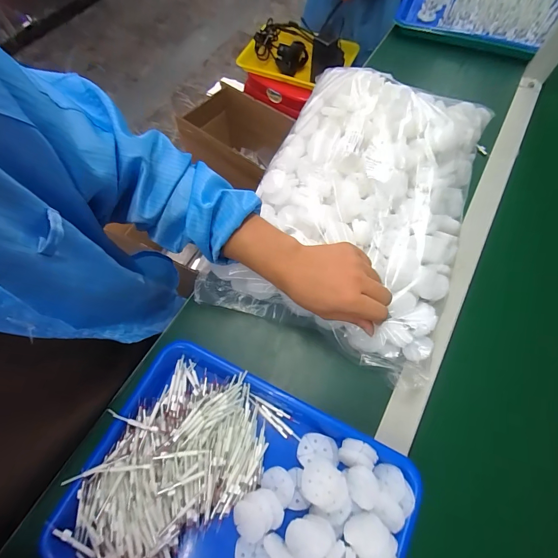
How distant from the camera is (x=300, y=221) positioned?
44.3 centimetres

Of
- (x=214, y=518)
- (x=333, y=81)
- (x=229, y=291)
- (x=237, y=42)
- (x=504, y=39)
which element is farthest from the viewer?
(x=237, y=42)

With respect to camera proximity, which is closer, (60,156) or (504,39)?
(60,156)

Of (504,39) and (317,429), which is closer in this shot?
(317,429)

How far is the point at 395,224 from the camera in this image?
0.447 metres

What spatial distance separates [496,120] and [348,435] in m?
0.687

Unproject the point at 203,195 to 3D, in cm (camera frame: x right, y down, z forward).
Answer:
(-8.3, -9.2, 35.2)

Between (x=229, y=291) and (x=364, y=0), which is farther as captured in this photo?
(x=364, y=0)

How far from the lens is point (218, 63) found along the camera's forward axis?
1.691m

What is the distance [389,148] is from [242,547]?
0.523 m

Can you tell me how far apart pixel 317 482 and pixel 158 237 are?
0.319 meters

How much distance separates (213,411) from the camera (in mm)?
356

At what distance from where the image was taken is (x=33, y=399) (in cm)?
28.8

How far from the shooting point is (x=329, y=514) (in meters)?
0.327

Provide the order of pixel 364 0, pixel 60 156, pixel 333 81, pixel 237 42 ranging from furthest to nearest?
pixel 237 42
pixel 364 0
pixel 333 81
pixel 60 156

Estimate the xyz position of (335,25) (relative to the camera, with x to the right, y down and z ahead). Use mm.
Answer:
(186, -829, 1043)

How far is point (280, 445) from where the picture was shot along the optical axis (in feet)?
1.369

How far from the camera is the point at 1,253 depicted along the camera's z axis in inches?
8.53

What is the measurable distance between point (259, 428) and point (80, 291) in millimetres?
244

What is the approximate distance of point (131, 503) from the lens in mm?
329

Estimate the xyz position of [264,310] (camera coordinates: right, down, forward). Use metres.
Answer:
(-0.020, 0.043, 0.435)

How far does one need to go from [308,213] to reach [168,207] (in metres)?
0.183

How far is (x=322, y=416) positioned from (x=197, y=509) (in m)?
0.163
